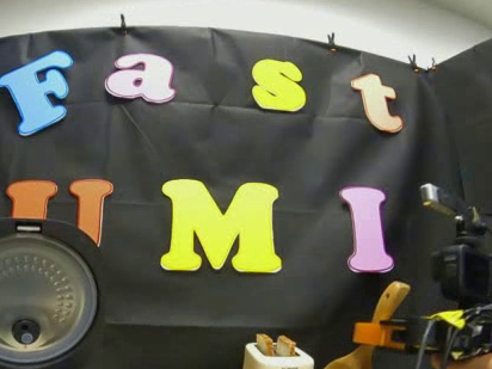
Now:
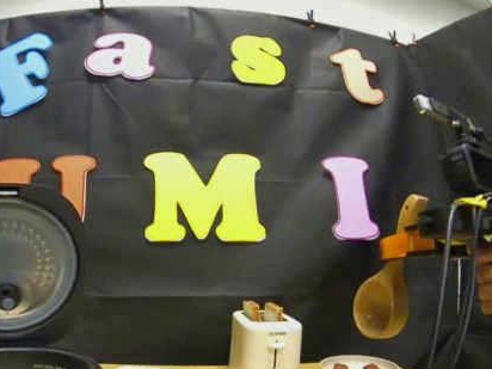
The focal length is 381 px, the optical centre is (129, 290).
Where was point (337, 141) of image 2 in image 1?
[355, 170]
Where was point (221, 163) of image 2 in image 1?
[239, 191]
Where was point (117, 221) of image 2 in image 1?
[134, 248]
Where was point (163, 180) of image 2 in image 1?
[180, 208]
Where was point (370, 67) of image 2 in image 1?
[390, 93]
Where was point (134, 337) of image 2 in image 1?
[146, 365]
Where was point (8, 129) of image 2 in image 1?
[27, 149]
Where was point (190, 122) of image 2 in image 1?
[209, 148]
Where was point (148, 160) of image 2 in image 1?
[166, 187]
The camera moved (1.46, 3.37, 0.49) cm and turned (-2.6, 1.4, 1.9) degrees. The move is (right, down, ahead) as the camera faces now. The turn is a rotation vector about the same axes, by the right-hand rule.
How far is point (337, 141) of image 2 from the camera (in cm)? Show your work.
In image 1: (355, 170)
Lens distortion: too large to triangulate
Depth by eye ≈ 92.2 cm
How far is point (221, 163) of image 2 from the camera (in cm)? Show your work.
In image 1: (239, 191)
Lens distortion: too large to triangulate
Depth by eye ≈ 96.1 cm
